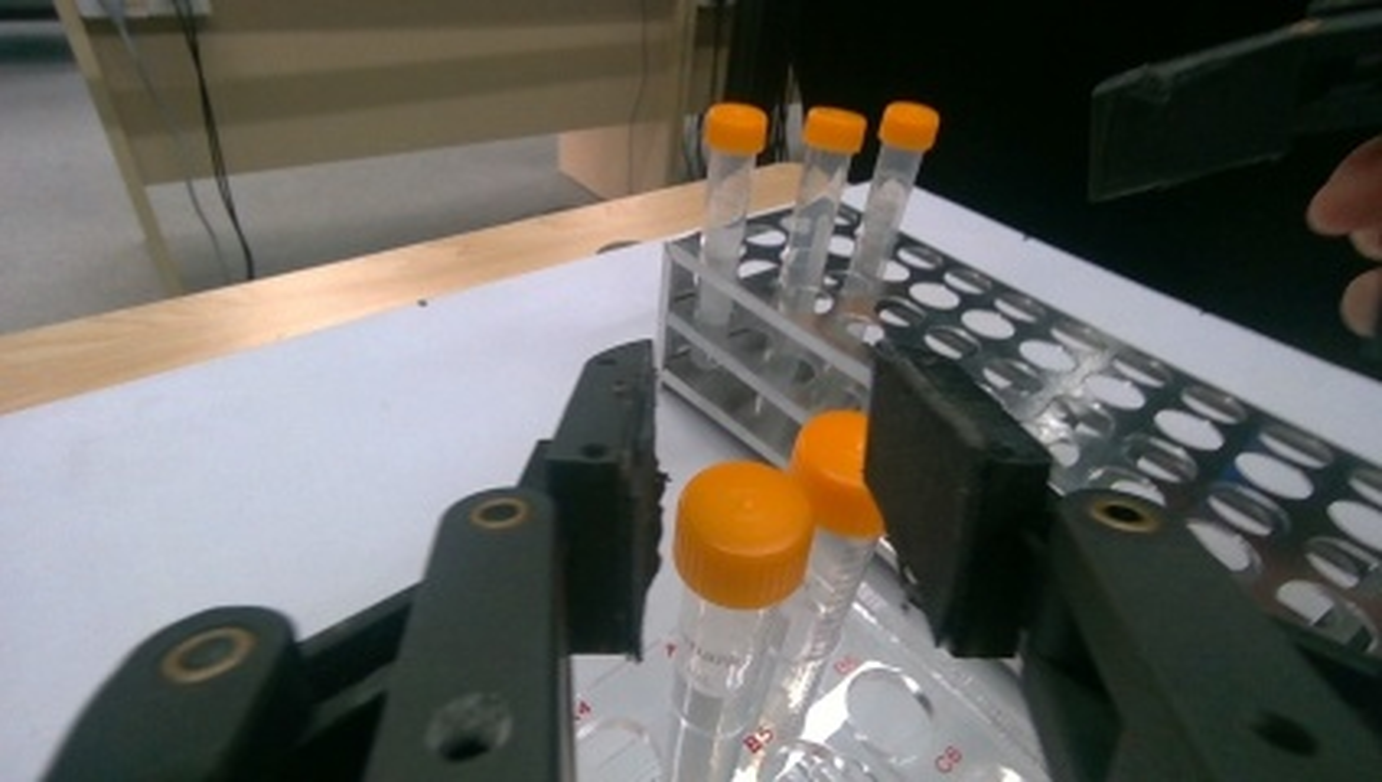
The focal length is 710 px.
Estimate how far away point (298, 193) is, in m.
2.057
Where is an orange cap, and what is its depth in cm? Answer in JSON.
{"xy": [741, 545], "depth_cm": 9.9}
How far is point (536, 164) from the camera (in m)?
2.402
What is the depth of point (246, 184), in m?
2.078
